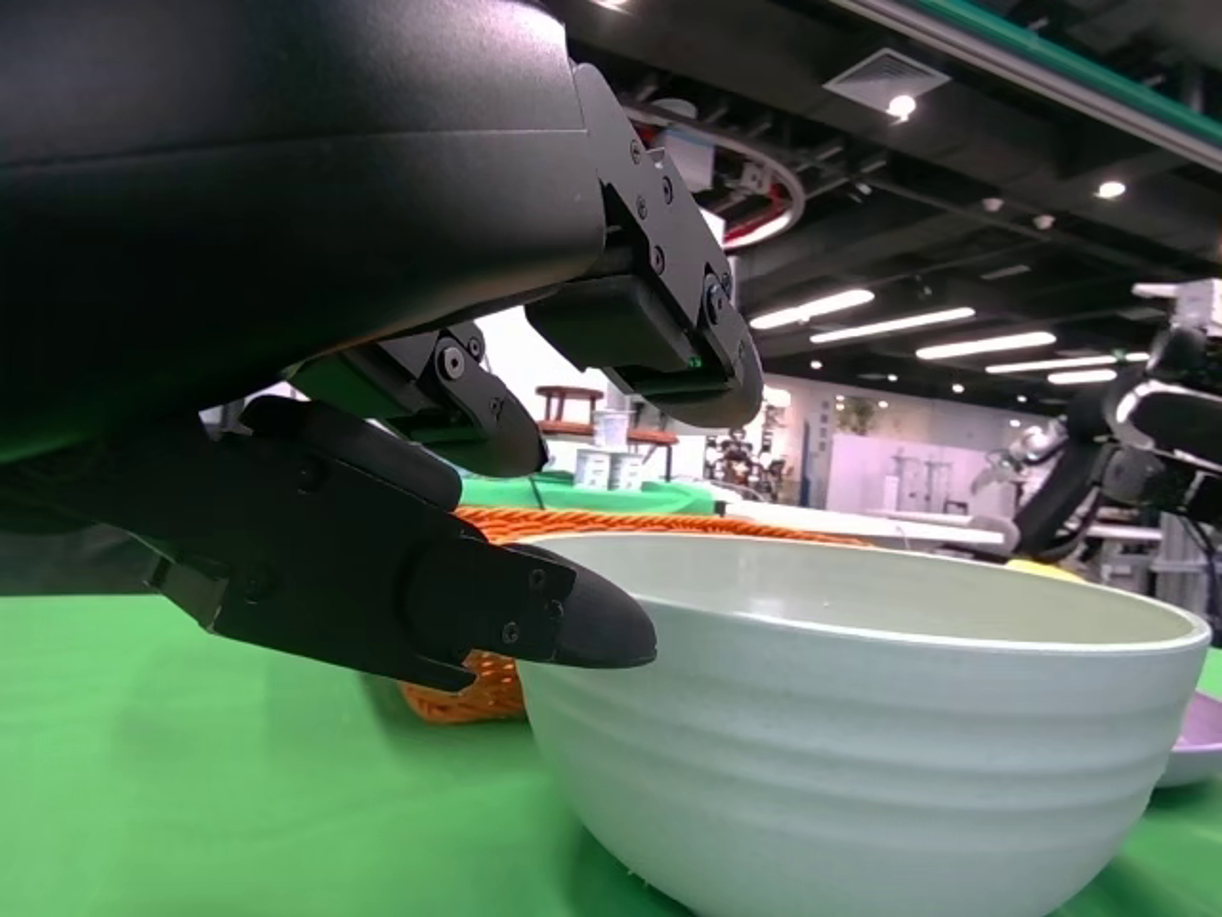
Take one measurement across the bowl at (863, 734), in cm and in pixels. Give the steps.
Actual size ≈ 15.3 cm
Edge pixels: (529, 714), (1167, 756)
Apparent size = √((1167 - 529)² + (756 - 714)²) = 639 px
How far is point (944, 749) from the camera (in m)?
0.145
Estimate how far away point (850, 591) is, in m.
0.323
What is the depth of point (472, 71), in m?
0.086
